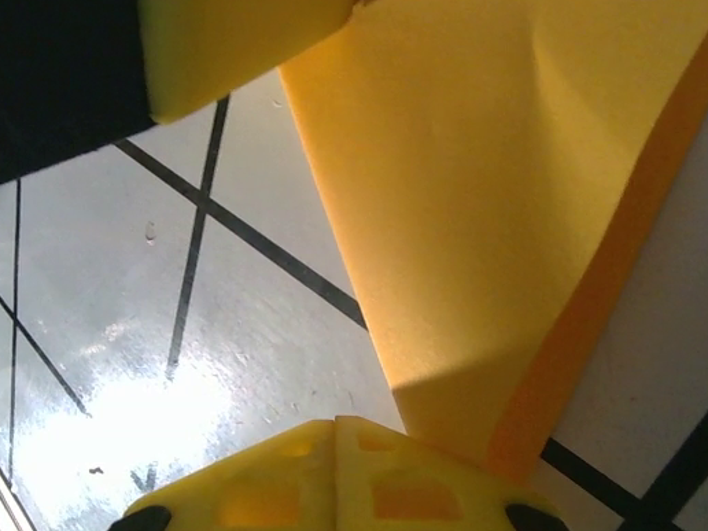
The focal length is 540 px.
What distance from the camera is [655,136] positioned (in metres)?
0.066

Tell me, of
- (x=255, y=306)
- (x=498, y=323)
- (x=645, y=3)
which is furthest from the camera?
(x=255, y=306)

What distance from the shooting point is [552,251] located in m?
0.077

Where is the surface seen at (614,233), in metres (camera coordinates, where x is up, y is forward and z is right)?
(0.004, 0.071, 0.033)

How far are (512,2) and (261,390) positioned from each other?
0.091 metres

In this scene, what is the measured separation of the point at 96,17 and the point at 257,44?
2.1 cm

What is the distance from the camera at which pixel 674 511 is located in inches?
2.91

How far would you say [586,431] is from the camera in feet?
0.259

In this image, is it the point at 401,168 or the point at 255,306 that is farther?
the point at 255,306

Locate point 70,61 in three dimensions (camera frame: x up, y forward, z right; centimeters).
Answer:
(2.4, 6.2, -3.4)

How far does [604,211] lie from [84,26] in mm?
68

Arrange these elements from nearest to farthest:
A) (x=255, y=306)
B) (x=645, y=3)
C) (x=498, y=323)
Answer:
(x=645, y=3)
(x=498, y=323)
(x=255, y=306)

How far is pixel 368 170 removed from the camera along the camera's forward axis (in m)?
0.092

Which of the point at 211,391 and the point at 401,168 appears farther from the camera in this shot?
the point at 211,391

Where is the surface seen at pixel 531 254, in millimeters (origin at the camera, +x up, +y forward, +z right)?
(2, 79, 25)

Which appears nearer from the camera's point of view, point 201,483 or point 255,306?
point 201,483

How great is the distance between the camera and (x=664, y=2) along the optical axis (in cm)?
6.3

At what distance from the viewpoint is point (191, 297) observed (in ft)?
0.435

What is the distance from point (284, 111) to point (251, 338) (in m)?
0.050

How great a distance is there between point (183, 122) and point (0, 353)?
176mm

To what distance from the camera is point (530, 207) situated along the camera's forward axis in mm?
78

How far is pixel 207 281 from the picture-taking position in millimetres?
127
